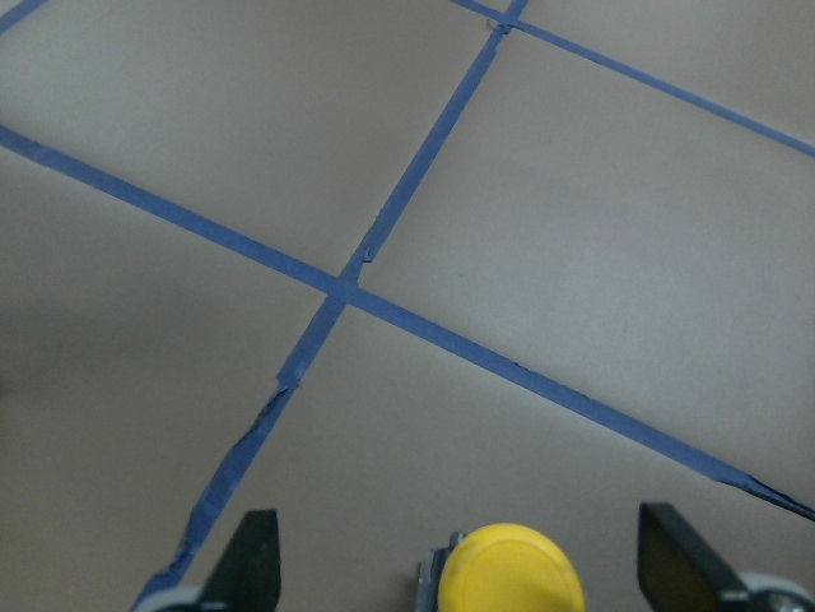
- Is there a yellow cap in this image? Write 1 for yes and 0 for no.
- 1
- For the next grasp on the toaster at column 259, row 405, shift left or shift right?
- can't see any toaster
